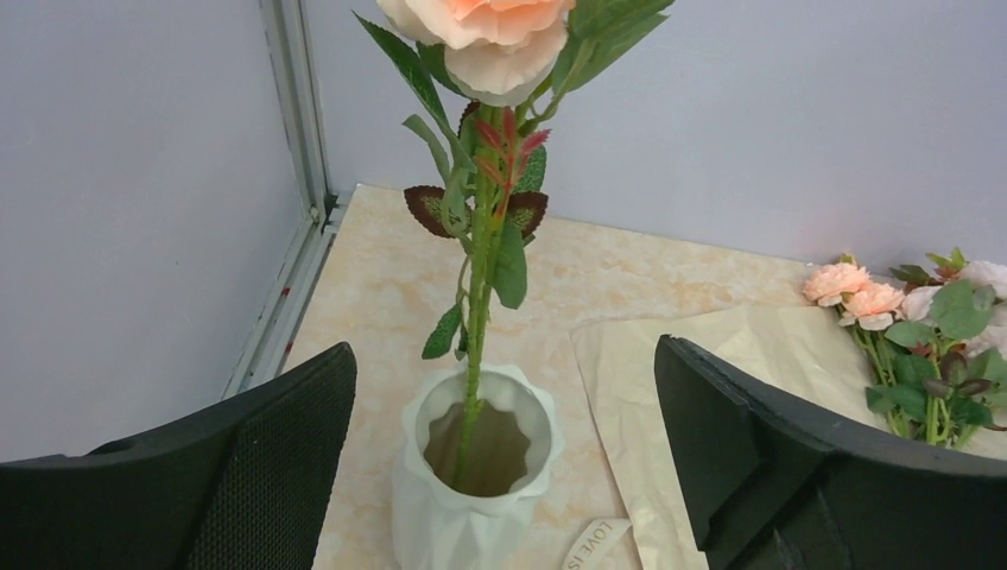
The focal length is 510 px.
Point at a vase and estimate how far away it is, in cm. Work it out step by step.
Location: (460, 529)
Edges: (396, 463), (550, 474)
Size in pixels = sqrt((550 - 396)**2 + (474 - 463)**2) = 154 px
Actual size ~ 6.4 cm
Depth = focal length * actual size / size in pixels = 510 * 6.4 / 154 = 21.2 cm
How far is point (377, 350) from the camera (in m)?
0.502
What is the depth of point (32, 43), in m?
0.241
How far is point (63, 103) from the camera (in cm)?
26.2
